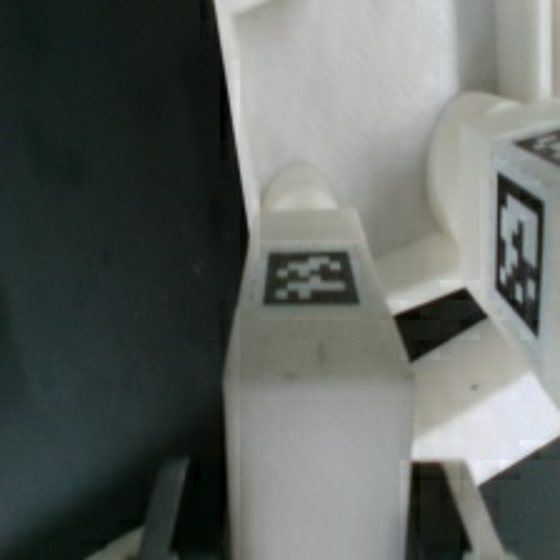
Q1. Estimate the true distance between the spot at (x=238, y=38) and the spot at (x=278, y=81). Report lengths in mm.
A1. 17mm

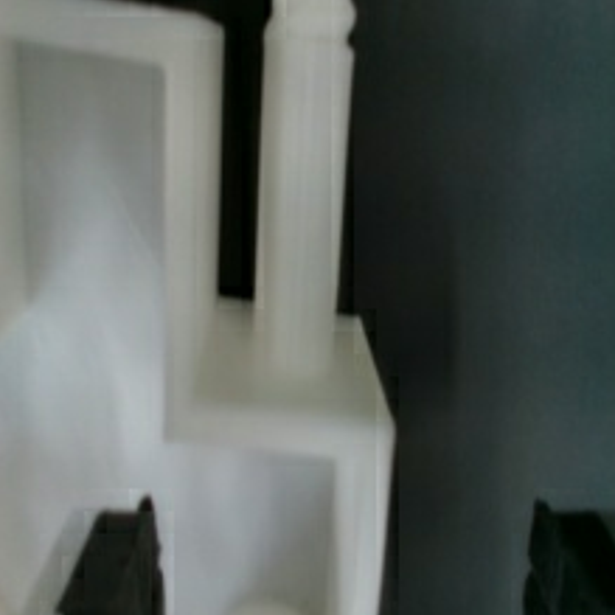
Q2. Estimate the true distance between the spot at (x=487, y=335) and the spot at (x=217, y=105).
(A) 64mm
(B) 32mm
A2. A

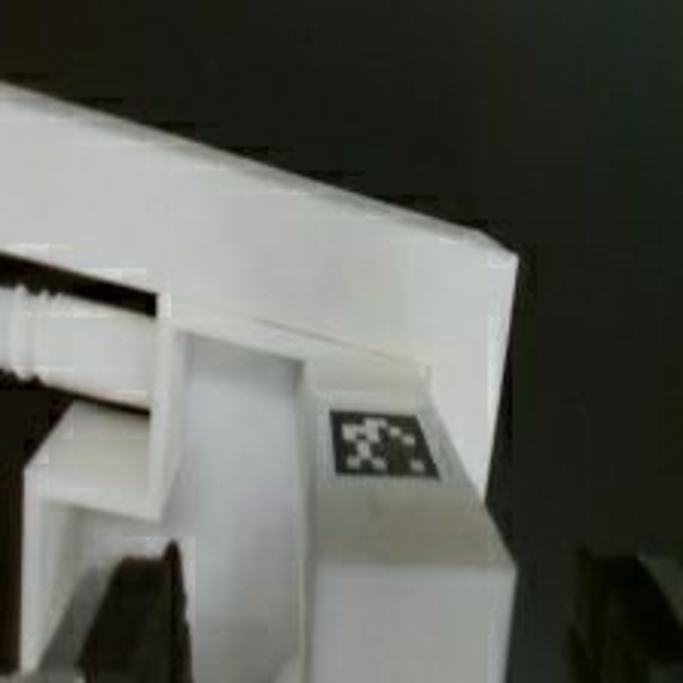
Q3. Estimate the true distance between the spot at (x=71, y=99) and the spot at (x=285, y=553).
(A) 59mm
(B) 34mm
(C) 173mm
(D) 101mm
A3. D

